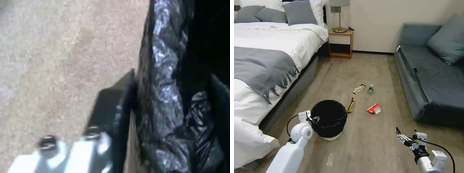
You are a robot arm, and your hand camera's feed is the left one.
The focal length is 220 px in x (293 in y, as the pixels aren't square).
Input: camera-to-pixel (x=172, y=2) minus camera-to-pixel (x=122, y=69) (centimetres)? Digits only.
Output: -27.6
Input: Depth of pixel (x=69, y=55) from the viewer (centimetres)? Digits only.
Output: 39.2
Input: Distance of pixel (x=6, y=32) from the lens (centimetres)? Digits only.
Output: 41.3
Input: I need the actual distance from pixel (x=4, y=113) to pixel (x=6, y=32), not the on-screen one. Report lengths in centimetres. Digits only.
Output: 11.2
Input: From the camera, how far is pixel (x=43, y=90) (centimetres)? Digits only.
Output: 37.5
